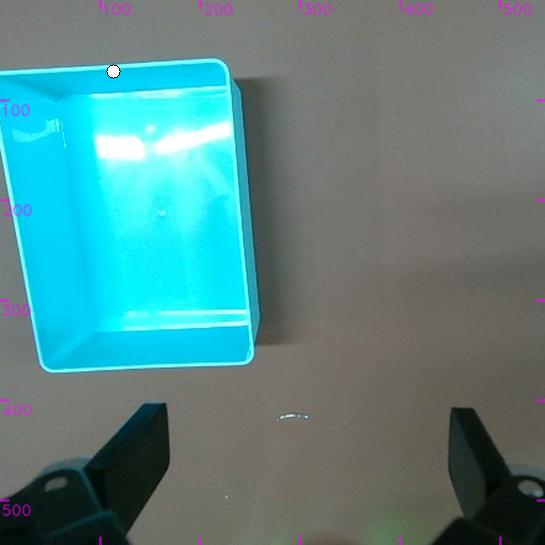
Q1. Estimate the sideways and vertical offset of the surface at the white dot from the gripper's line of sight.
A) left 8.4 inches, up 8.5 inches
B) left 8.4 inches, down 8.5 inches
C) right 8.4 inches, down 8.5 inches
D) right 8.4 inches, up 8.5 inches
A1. A

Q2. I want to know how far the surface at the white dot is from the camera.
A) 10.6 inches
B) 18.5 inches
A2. B

